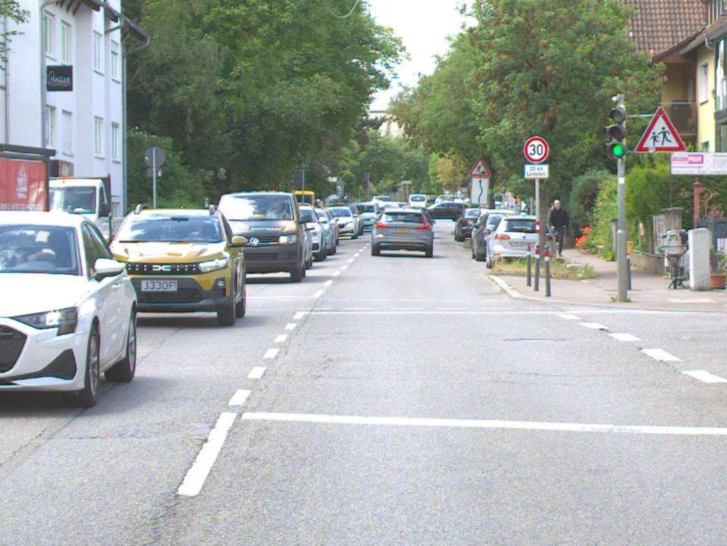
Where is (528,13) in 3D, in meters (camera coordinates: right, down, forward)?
(3.80, -5.95, 55.46)

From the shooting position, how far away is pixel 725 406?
19.3 metres

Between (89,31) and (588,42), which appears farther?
(89,31)

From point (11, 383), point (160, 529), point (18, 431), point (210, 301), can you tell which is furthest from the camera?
point (210, 301)

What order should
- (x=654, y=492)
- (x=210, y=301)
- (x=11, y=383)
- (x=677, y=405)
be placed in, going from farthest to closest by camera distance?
(x=210, y=301) → (x=677, y=405) → (x=11, y=383) → (x=654, y=492)

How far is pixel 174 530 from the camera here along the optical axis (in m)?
11.4

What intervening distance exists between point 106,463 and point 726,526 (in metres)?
3.97

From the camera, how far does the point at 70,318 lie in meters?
17.6

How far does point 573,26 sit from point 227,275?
2688 centimetres

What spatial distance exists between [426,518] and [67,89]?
184 ft

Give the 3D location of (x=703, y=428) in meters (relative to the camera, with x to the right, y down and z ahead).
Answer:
(2.43, 1.11, 17.23)

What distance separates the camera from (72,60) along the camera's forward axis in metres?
68.7

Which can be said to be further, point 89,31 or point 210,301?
point 89,31

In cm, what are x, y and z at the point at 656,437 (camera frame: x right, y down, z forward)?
(202, 112, 1658)

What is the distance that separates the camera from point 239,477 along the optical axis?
13.5 meters

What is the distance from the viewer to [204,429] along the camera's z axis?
1614 cm

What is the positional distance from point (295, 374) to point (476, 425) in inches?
192

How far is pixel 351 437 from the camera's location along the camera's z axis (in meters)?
15.9

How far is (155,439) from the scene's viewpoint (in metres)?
15.8

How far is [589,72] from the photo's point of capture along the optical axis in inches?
2170

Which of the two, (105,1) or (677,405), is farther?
(105,1)

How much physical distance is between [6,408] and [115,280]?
145cm

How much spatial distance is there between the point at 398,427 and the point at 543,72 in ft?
129
